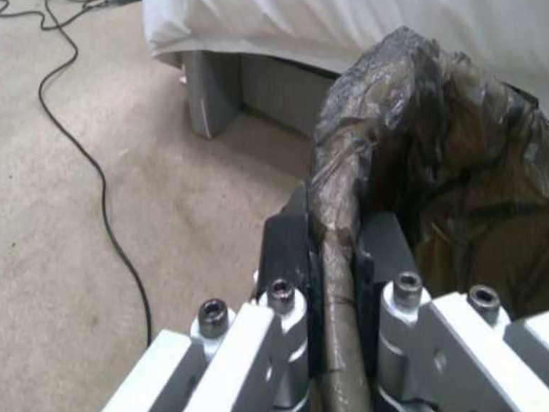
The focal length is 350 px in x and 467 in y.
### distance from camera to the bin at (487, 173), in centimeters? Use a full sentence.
Looking through the camera, the bin at (487, 173) is about 16.3 cm away.

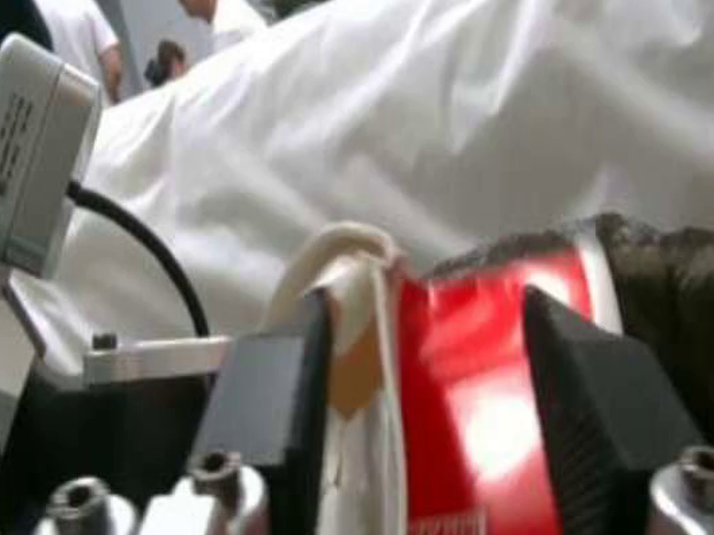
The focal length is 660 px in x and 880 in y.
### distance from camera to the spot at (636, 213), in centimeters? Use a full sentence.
Looking through the camera, the spot at (636, 213) is about 31.4 cm away.

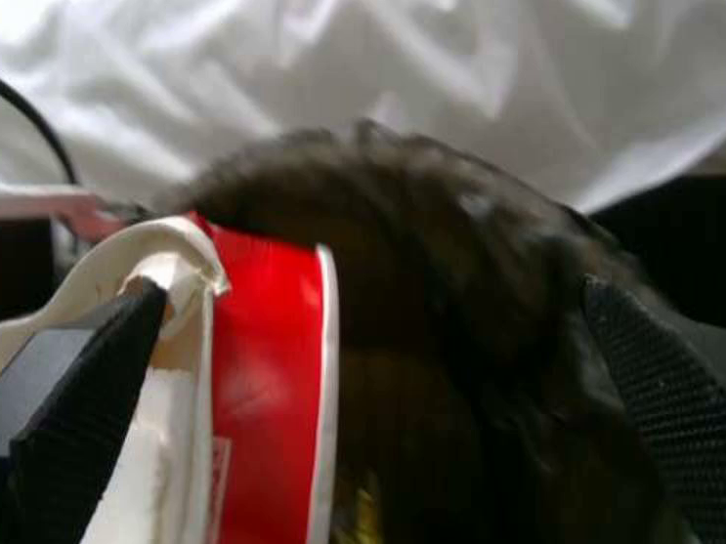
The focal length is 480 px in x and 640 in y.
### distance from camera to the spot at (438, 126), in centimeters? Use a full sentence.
Looking through the camera, the spot at (438, 126) is about 33.0 cm away.

